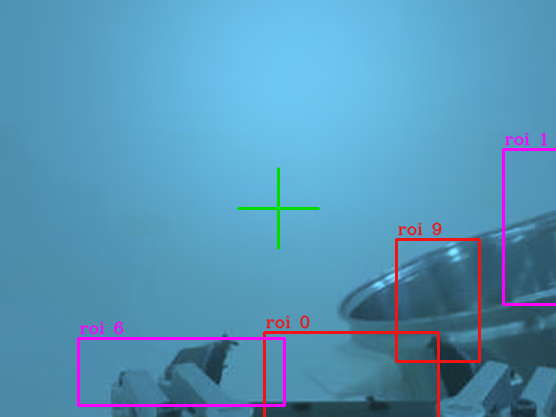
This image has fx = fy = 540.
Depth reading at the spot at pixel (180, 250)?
About 64.5 cm
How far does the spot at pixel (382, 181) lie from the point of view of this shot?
About 68.9 cm
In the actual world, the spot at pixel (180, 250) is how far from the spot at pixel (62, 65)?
About 24.5 cm
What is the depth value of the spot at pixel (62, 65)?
About 61.3 cm
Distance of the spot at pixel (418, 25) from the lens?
About 69.8 cm
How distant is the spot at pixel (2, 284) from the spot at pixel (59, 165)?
About 14.8 cm
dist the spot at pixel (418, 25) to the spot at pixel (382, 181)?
About 21.0 cm
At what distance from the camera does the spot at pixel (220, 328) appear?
About 65.8 cm
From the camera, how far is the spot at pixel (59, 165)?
About 61.6 cm
